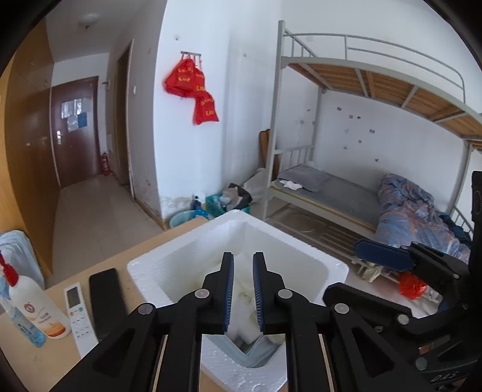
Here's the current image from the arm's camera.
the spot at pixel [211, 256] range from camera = 240 mm
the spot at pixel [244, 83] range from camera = 1655 mm
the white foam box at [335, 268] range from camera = 180 mm
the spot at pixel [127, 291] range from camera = 292 mm
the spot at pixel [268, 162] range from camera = 1417 mm
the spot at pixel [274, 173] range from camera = 2224 mm
